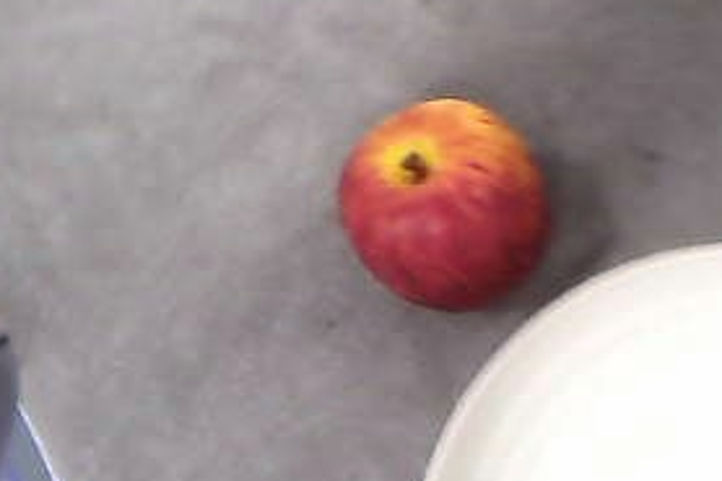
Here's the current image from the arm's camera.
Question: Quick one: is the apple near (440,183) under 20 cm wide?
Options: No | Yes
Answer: Yes

